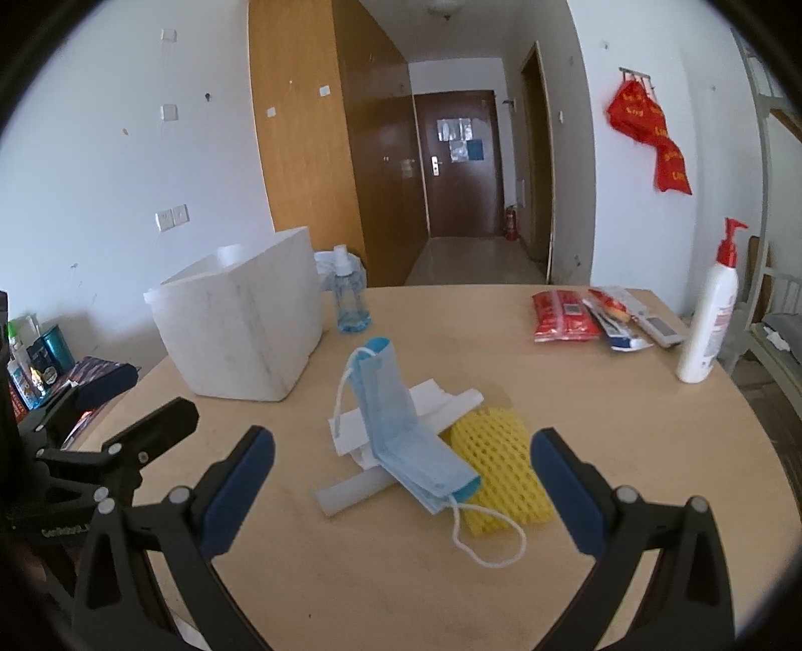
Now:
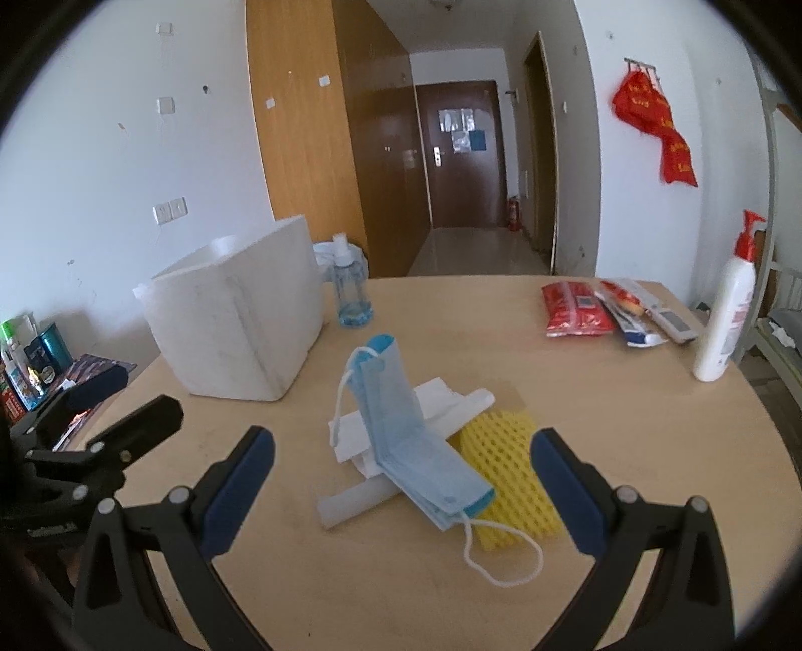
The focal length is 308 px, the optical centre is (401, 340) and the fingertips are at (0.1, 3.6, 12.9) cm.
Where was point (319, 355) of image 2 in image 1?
[319, 360]
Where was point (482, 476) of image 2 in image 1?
[470, 466]
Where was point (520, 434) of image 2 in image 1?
[505, 430]
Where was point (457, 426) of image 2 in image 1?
[448, 422]
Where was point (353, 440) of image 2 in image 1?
[351, 436]
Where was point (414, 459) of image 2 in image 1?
[407, 452]
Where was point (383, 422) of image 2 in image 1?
[379, 418]
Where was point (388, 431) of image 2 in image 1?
[384, 427]
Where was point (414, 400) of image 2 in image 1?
[409, 399]
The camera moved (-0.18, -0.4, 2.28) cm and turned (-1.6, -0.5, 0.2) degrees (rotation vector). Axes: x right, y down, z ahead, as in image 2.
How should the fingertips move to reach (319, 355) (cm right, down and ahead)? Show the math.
In image 1: (319, 360)
Lens distortion: small
Corrected for the turn = (319, 360) rotated by (1.6, 0.5, -0.2) degrees = (322, 352)
Shift in x = 322 - 319 = 3 px, too small to triangulate
Depth: about 37.2 cm
Right of the camera: about -10.3 cm
Down from the camera: about 1.9 cm
From the fingertips = (right, down, depth) - fingertips = (-10.3, 1.9, 37.2) - (0.1, 3.6, 12.9) = (-10.4, -1.7, 24.3) cm
Between the fingers? no
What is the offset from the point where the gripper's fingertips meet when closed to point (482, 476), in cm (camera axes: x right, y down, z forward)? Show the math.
In image 1: (470, 466)
Lens distortion: too large to triangulate
Depth: about 16.7 cm
Right of the camera: about 4.8 cm
Down from the camera: about 8.1 cm
From the fingertips = (right, down, depth) - fingertips = (4.8, 8.1, 16.7) - (0.1, 3.6, 12.9) = (4.7, 4.5, 3.8) cm
Between the fingers? no
